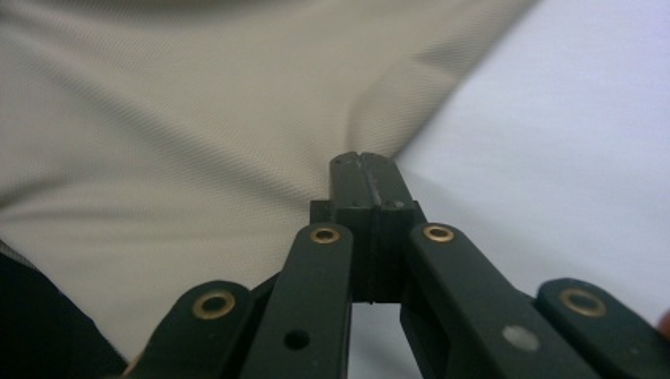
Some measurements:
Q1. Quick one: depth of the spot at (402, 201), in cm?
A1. ~8.2cm

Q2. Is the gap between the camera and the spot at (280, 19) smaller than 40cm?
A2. yep

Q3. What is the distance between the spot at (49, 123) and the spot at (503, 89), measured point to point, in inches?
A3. ~8.0in

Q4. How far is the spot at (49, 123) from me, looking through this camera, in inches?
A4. ~6.4in

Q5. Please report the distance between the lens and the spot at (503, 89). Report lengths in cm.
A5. ~13.1cm

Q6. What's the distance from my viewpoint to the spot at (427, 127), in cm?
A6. ~12.4cm

